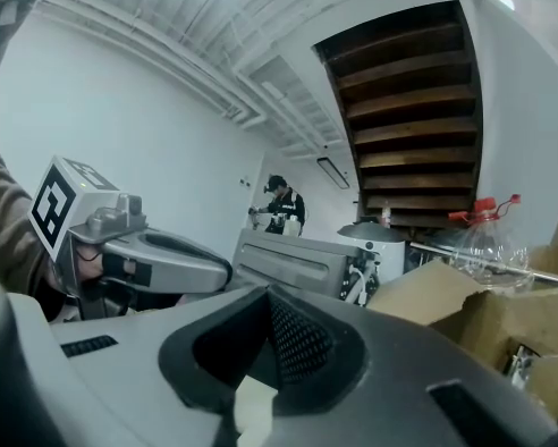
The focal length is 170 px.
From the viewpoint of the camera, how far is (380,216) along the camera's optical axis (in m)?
2.02

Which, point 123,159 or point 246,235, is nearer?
point 246,235

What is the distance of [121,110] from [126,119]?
0.372 feet

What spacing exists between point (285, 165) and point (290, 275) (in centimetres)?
257.4

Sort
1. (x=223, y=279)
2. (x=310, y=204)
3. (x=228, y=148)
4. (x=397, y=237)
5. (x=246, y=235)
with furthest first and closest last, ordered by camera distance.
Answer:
(x=310, y=204) → (x=228, y=148) → (x=397, y=237) → (x=246, y=235) → (x=223, y=279)

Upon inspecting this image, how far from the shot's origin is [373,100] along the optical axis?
4.078 feet

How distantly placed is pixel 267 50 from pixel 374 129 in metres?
1.26

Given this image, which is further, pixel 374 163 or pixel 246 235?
pixel 374 163

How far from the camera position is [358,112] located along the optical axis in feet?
4.38

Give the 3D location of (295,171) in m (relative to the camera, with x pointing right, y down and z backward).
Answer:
(0.309, -0.943, -3.042)

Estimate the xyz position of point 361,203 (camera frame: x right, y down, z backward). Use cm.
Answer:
(105.1, -23.6, -207.7)

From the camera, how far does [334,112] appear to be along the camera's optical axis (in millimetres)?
1678

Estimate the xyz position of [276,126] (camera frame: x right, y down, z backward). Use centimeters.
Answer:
(-3.1, -149.5, -239.0)

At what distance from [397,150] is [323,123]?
1148 mm

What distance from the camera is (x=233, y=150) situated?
84.29 inches

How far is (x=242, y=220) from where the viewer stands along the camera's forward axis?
236.2 cm

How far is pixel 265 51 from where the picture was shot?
1.07 metres

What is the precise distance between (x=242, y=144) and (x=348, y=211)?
129.00 inches

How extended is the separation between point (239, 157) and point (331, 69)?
5.137 ft

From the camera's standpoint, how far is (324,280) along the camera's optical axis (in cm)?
50.4

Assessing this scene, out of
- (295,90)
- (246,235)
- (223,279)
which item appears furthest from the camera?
(295,90)

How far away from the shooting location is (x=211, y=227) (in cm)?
202.9

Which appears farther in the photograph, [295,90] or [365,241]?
[295,90]
